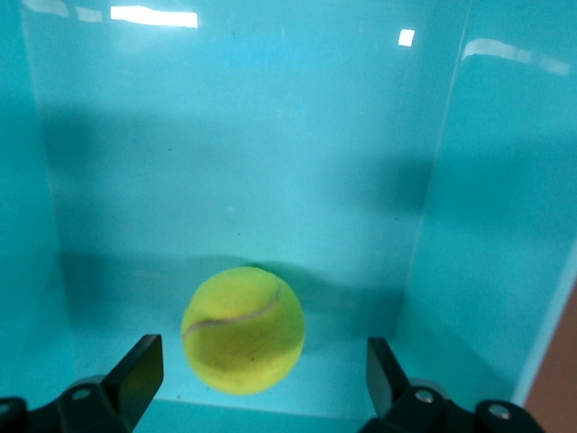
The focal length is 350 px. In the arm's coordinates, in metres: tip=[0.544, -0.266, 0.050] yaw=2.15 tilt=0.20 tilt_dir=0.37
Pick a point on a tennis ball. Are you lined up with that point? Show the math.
Tennis ball: pixel (243, 320)
Where the gripper would land: (268, 342)
Error right in the image ≈ -0.012 m
Error up in the image ≈ 0.010 m
Image right, in the arm's axes = (cos(yaw), sin(yaw)) = (cos(2.15), sin(2.15)) = (-0.547, 0.837)
Image up, in the arm's axes = (-sin(yaw), cos(yaw)) = (-0.837, -0.547)
Move = error right × image right + error up × image up = -0.012 × (-0.547, 0.837) + 0.010 × (-0.837, -0.547) = (-0.002, -0.016) m
Goal = tip + move = (0.544, -0.266) + (-0.002, -0.016) = (0.542, -0.282) m
Length of the move = √((-0.002)² + (-0.016)²) = 0.016 m
Lined up (within 0.02 m)? 0.016 < 0.02, so yes
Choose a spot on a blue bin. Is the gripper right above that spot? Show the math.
Blue bin: pixel (375, 152)
Where the gripper would land: (268, 342)
Error right in the image ≈ 0.055 m
Error up in the image ≈ 0.082 m
Image right, in the arm's axes = (cos(yaw), sin(yaw)) = (cos(2.15), sin(2.15)) = (-0.547, 0.837)
Image up, in the arm's axes = (-sin(yaw), cos(yaw)) = (-0.837, -0.547)
Move = error right × image right + error up × image up = 0.055 × (-0.547, 0.837) + 0.082 × (-0.837, -0.547) = (-0.099, 0.001) m
Goal = tip + move = (0.544, -0.266) + (-0.099, 0.001) = (0.445, -0.265) m
Length of the move = √((-0.099)² + 0.001²) = 0.099 m
Lined up (within 0.02 m)? 0.099 ≥ 0.02, so no
